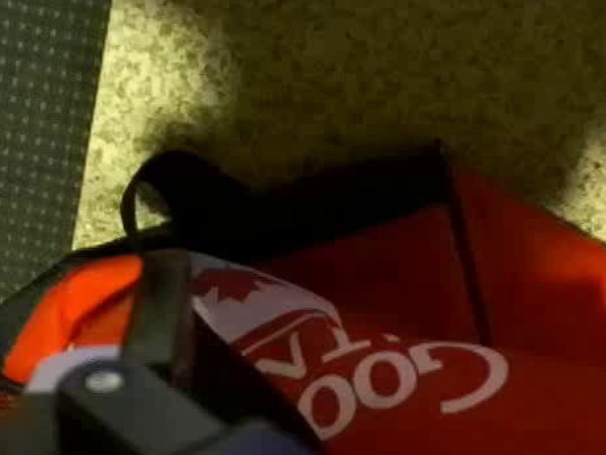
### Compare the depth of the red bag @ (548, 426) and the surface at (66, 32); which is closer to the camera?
red bag @ (548, 426)

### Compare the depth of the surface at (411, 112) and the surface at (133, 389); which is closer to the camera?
surface at (133, 389)

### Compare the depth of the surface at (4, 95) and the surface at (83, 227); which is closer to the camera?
surface at (83, 227)

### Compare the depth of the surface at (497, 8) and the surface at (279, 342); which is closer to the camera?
surface at (279, 342)

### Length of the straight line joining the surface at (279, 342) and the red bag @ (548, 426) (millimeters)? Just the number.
80

